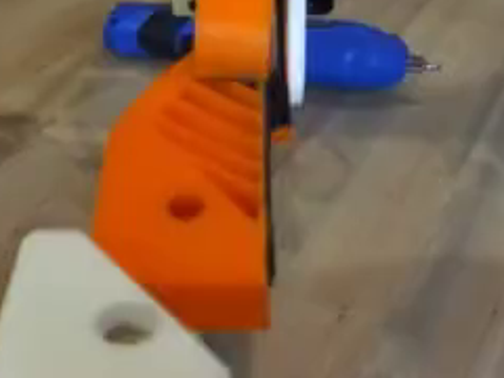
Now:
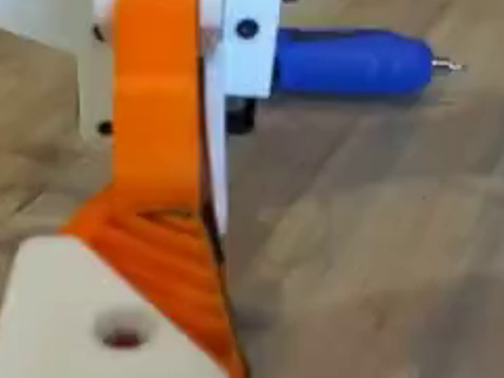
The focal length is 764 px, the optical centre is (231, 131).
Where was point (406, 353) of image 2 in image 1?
[366, 348]
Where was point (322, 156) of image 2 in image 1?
[292, 145]
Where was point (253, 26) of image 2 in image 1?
moved
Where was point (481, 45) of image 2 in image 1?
[455, 46]
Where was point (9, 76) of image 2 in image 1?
out of view
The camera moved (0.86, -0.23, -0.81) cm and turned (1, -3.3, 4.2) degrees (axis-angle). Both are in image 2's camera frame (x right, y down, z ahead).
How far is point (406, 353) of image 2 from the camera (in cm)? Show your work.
Match in image 1: (366, 348)
Lens distortion: small
With the camera's turn undone = (366, 348) rotated by (-1, 3.3, -4.2) degrees = (429, 353)
Parallax in x = 429 - 406 = 23 px
Pixels from centre = 429 - 231 = 198 px
Depth = (focal length * move right - pixels from centre * move ahead) / parallax = (764 * 0.86 - 198 * (-0.81)) / 23 = (657.04 - (-160.38)) / 23 = 817.42 / 23 = 35.5 cm
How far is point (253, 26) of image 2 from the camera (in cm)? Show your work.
Match in image 1: it moved, so can't triangulate
Estimated depth: about 25.3 cm
